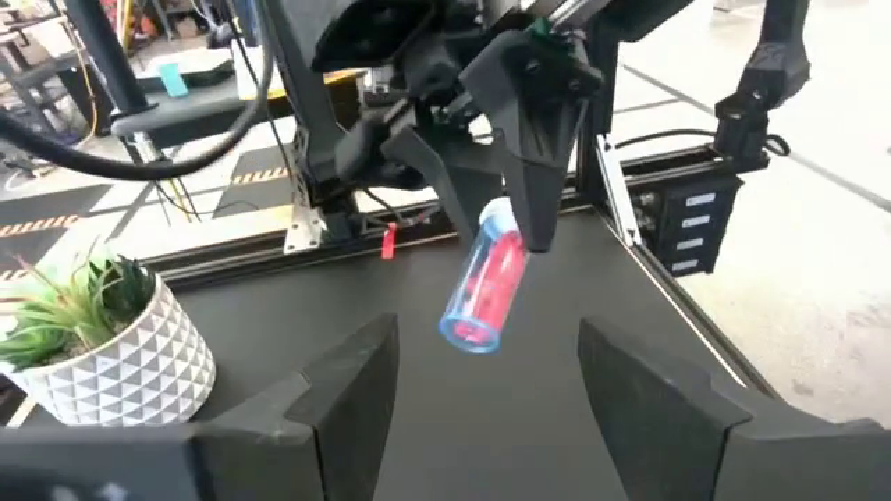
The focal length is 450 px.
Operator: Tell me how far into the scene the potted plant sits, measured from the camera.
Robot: about 36.2 cm
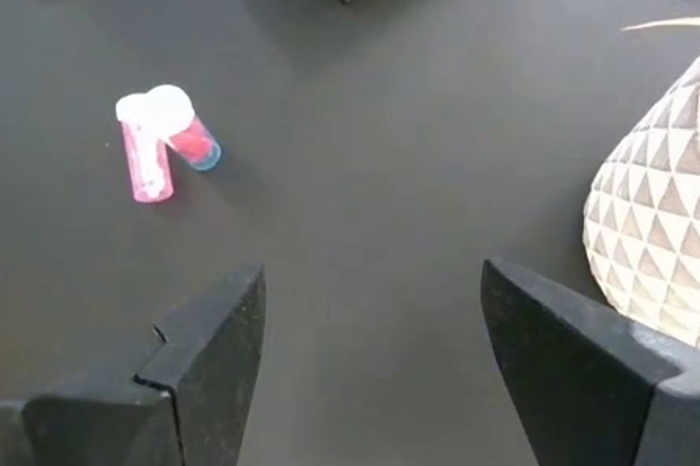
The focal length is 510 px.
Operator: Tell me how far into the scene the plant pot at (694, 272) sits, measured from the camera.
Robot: about 18.0 cm
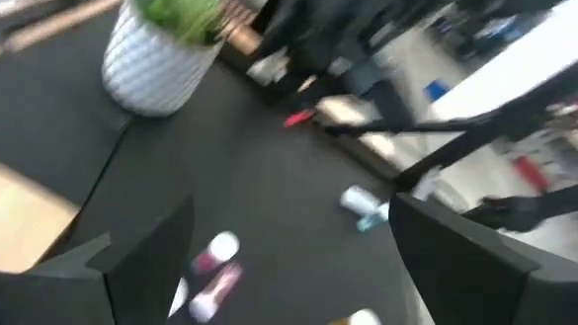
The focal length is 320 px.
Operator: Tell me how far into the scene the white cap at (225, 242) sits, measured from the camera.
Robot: about 33.5 cm
